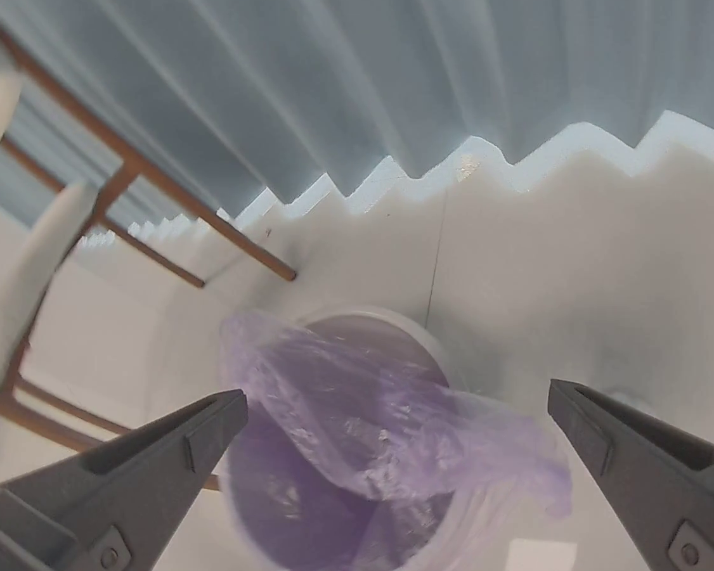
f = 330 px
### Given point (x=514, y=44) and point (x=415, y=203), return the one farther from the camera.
Point (x=415, y=203).

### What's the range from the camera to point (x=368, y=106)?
54.9 cm.

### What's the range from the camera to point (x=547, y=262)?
43.2 cm.

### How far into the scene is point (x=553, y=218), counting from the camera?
45.4 cm.

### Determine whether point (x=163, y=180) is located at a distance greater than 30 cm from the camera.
Yep.

